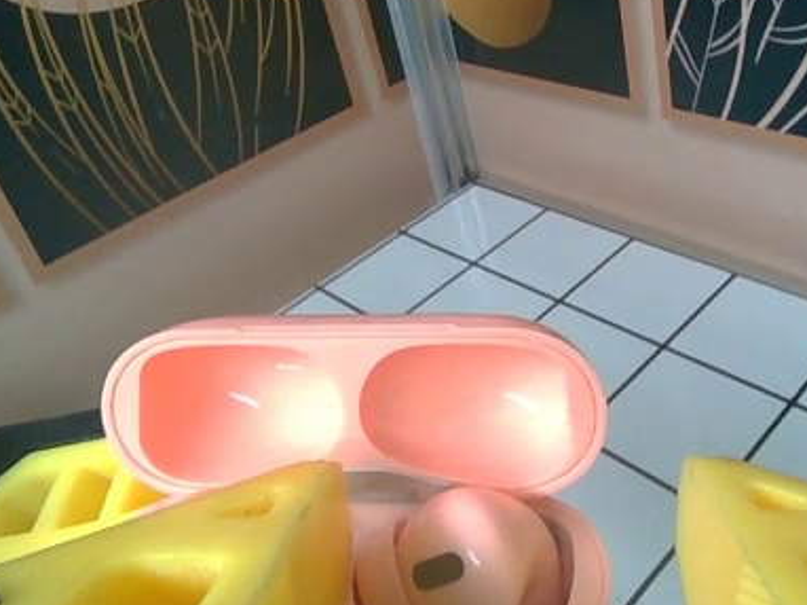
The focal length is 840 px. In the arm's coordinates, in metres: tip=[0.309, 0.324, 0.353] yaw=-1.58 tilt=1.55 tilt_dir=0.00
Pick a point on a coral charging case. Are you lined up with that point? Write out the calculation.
Coral charging case: pixel (584, 597)
Spot straight below the gripper: (512, 505)
Gap right in the image ≈ 0.007 m
Gap up in the image ≈ -0.007 m
Image right, in the arm's axes = (cos(yaw), sin(yaw)) = (cos(-1.58), sin(-1.58)) = (-0.009, -1.000)
Image up, in the arm's axes = (-sin(yaw), cos(yaw)) = (1.000, -0.009)
Move = gap right × image right + gap up × image up = 0.007 × (-0.009, -1.000) + (-0.007) × (1.000, -0.009) = (-0.007, -0.007) m
New position = tip + move = (0.309, 0.324) + (-0.007, -0.007) = (0.302, 0.317) m
Length of the move = √((-0.007)² + (-0.007)²) = 0.010 m
Lined up (within 0.02 m)? 0.010 < 0.02, so yes
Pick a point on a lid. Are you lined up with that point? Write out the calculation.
Lid: pixel (349, 411)
Spot straight below the gripper: (512, 505)
Gap right in the image ≈ -0.018 m
Gap up in the image ≈ 0.010 m
Image right, in the arm's axes = (cos(yaw), sin(yaw)) = (cos(-1.58), sin(-1.58)) = (-0.009, -1.000)
Image up, in the arm's axes = (-sin(yaw), cos(yaw)) = (1.000, -0.009)
Move = gap right × image right + gap up × image up = -0.018 × (-0.009, -1.000) + 0.010 × (1.000, -0.009) = (0.010, 0.018) m
New position = tip + move = (0.309, 0.324) + (0.010, 0.018) = (0.319, 0.342) m
Length of the move = √(0.010² + 0.018²) = 0.021 m
Lined up (within 0.02 m)? 0.021 ≥ 0.02, so no
